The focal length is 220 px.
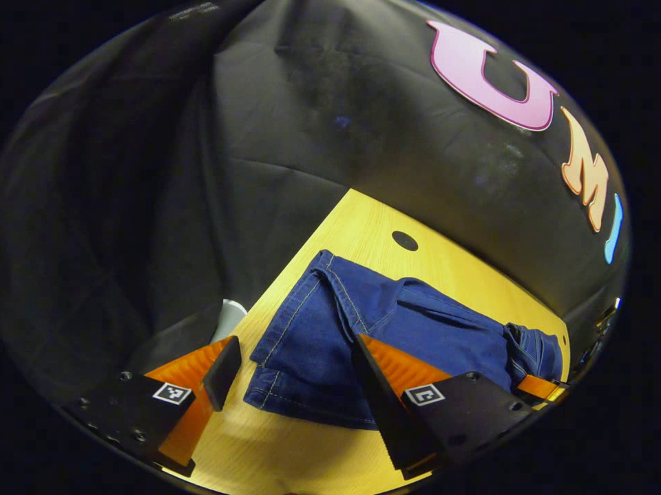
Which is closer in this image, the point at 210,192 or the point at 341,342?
the point at 341,342

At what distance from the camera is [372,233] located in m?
0.364

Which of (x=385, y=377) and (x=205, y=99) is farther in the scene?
(x=205, y=99)

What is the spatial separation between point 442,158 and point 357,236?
0.801ft

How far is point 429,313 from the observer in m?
0.224

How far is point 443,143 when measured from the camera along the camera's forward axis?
328 millimetres

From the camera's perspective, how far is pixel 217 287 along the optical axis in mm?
676

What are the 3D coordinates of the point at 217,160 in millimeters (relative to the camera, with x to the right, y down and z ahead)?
(-252, -233, 424)

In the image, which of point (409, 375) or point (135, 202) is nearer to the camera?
point (409, 375)

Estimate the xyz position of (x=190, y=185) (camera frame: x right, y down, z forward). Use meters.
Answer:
(-0.314, -0.164, 0.411)

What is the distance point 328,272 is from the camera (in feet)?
0.667

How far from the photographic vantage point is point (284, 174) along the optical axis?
1.506 ft

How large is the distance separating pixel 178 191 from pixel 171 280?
0.868ft

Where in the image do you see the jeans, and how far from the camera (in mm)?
(383,330), 190 mm

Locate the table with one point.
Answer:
(286,454)

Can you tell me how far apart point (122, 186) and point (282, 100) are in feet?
1.186

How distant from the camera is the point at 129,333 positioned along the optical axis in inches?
12.85

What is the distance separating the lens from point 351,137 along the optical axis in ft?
1.269

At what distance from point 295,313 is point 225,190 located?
43.7 cm
